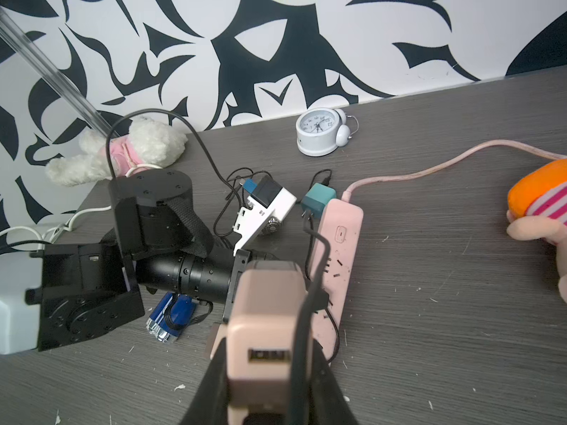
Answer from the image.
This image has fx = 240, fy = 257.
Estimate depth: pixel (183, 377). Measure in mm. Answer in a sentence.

Pixel (183, 377) has a depth from the camera of 320 millimetres.

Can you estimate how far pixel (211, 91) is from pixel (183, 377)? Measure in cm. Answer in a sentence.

The straight-line distance between pixel (183, 377) and pixel (211, 91) is 58.1 centimetres.

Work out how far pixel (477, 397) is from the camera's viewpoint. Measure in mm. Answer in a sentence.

The estimated depth of pixel (477, 397) from the camera is 225 millimetres.

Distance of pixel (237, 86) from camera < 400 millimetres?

no

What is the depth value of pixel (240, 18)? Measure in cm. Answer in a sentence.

Pixel (240, 18) sits 48.0 centimetres from the camera.

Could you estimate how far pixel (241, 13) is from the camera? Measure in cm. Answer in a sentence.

In this image, the depth of pixel (241, 13) is roughly 47.4 centimetres.

